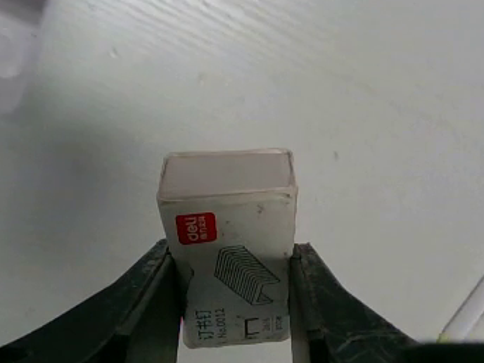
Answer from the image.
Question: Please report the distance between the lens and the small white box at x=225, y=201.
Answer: The camera sees the small white box at x=225, y=201 at a depth of 12.3 centimeters.

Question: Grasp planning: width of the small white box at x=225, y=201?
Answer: Side to side, the width of the small white box at x=225, y=201 is about 2.9 centimeters.

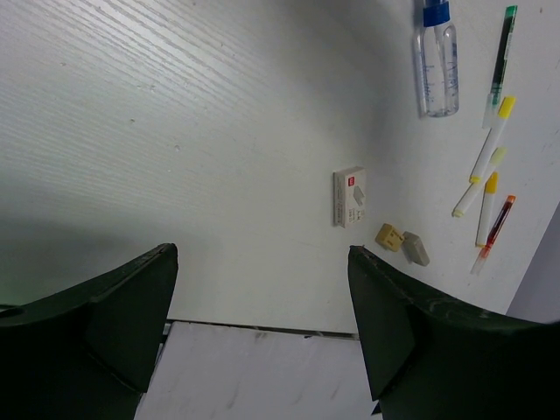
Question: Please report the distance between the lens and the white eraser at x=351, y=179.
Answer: The camera sees the white eraser at x=351, y=179 at a depth of 32.7 centimeters.

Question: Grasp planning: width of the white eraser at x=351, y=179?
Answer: Side to side, the width of the white eraser at x=351, y=179 is about 3.2 centimeters.

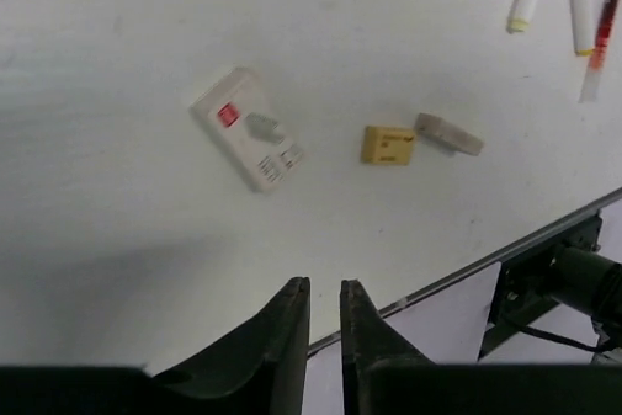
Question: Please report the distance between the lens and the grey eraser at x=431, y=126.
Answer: The camera sees the grey eraser at x=431, y=126 at a depth of 30.7 centimeters.

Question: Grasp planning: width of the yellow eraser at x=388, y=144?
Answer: Side to side, the width of the yellow eraser at x=388, y=144 is about 2.2 centimeters.

